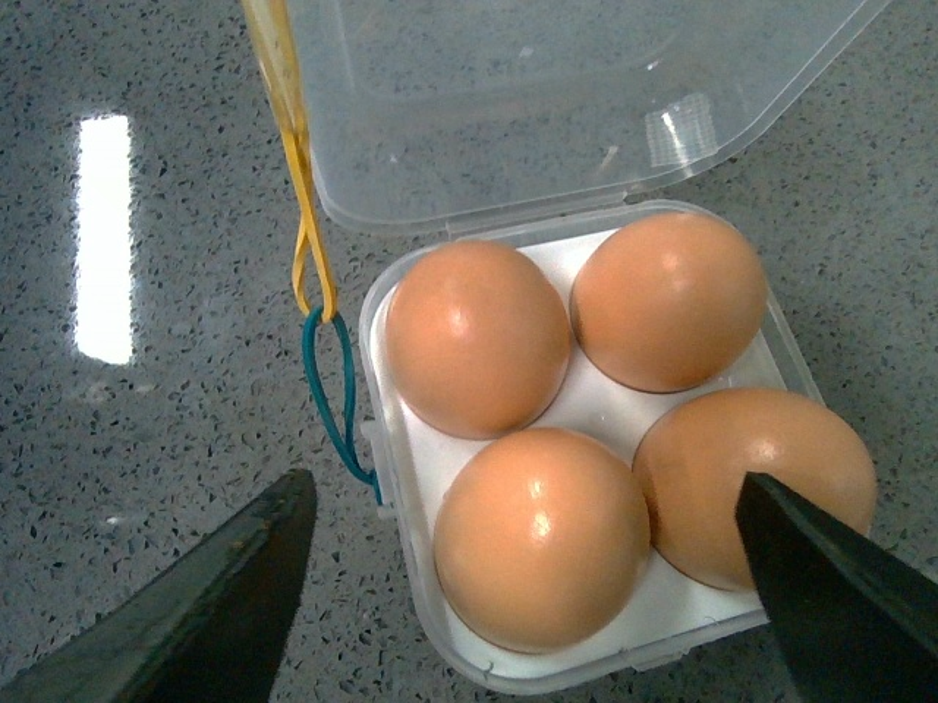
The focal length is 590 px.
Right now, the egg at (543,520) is 8 mm from the gripper tips.
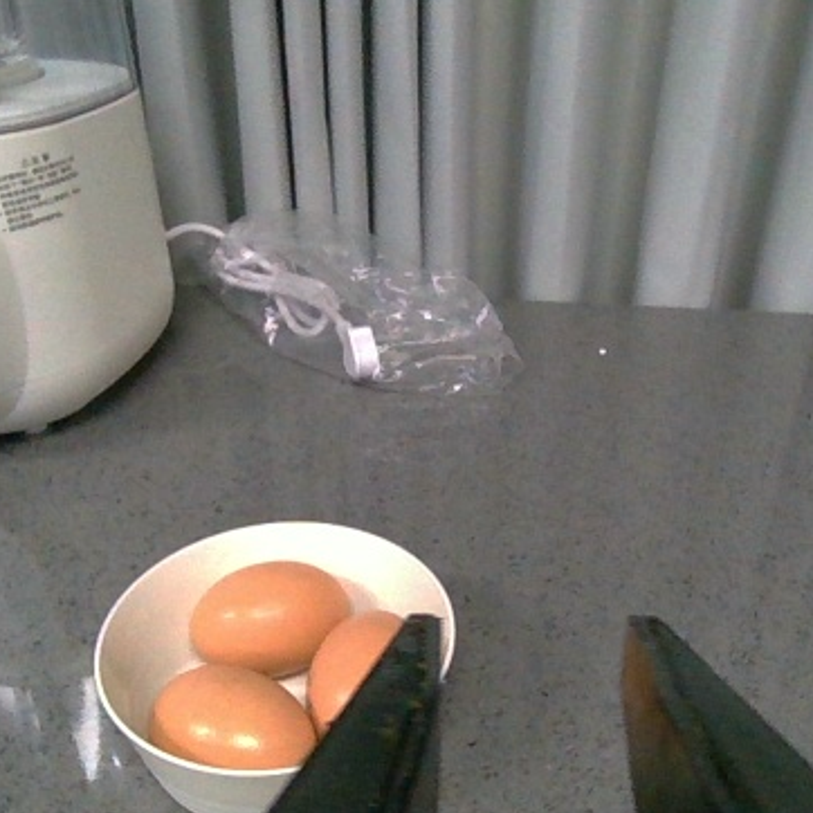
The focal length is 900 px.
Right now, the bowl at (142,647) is 246 mm from the gripper tips.
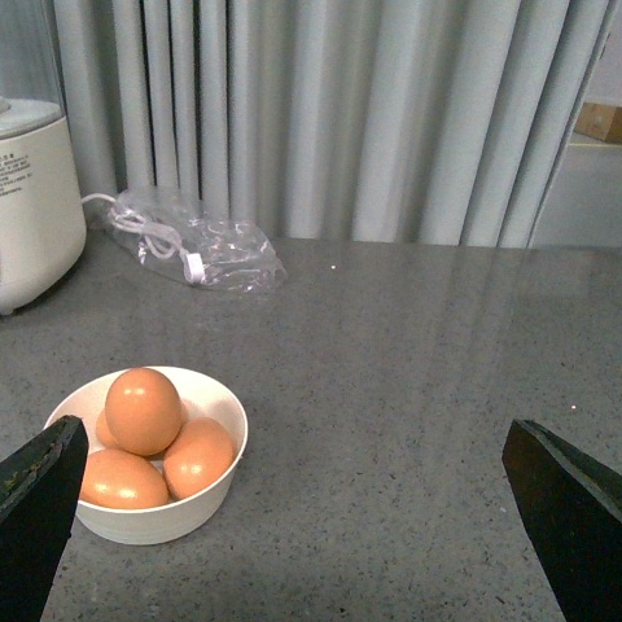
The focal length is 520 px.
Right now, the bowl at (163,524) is 192 mm from the gripper tips.
